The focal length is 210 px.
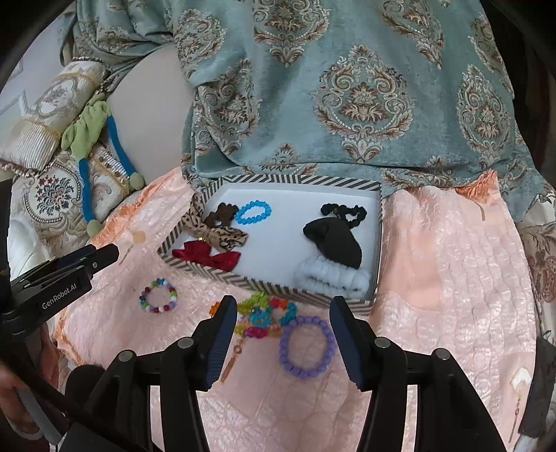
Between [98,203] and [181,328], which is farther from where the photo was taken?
[98,203]

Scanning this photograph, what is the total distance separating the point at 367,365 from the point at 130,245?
1.717 ft

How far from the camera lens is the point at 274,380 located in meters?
0.187

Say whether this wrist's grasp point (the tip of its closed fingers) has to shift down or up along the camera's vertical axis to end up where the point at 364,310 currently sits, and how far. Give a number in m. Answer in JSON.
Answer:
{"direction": "down", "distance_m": 0.032}

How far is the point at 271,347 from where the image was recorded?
0.216m

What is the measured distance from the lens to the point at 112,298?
28.0 centimetres

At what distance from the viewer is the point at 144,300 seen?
28.6cm

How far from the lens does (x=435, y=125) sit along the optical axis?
0.933 ft

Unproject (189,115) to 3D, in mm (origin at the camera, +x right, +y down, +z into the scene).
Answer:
(-239, -346, 452)

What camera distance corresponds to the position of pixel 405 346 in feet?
0.593

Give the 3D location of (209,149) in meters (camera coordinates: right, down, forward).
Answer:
(-0.178, -0.245, 0.480)

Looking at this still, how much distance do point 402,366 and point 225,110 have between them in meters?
0.564

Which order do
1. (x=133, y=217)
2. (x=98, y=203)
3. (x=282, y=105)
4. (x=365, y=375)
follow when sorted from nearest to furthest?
(x=365, y=375), (x=282, y=105), (x=133, y=217), (x=98, y=203)

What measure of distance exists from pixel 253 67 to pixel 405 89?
13.01 inches

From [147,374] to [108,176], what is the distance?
89.1 centimetres

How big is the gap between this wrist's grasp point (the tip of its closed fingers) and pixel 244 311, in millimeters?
131

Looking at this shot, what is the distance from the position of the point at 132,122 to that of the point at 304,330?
0.869 meters

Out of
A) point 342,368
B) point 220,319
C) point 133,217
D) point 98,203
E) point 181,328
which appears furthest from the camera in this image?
point 98,203

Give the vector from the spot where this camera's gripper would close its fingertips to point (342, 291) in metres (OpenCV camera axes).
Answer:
(0.067, 0.011, 0.093)

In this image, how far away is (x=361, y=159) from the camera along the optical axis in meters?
0.388

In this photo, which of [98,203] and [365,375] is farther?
[98,203]

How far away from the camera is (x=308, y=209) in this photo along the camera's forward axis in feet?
1.193

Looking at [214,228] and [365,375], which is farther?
[214,228]

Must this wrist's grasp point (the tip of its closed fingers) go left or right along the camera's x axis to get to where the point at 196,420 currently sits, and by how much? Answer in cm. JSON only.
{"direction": "left", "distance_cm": 2.4}

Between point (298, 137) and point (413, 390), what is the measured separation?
475 mm

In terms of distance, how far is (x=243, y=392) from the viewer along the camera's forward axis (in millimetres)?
181

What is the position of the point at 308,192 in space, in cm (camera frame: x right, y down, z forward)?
(5.4, -10.3, 39.4)
